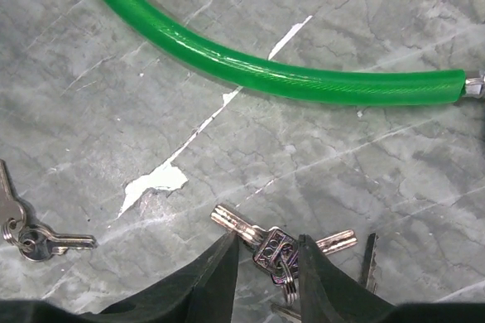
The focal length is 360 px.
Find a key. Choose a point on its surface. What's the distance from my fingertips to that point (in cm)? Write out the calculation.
Where the fingertips would meet: at (265, 242), depth ≈ 14.9 cm
Key: at (45, 243), depth ≈ 15.7 cm
Ahead = object depth − fingertip depth = 15.7 − 14.9 = 0.8 cm
Right of the fingertips ≈ -9.7 cm
Down from the fingertips ≈ 0.2 cm
Total distance = √(ahead² + right² + down²) = √(0.8² + (-9.7)² + 0.2²) = 9.7 cm
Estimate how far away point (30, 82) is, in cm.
15.1
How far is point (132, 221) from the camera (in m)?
0.157
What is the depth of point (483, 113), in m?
0.150
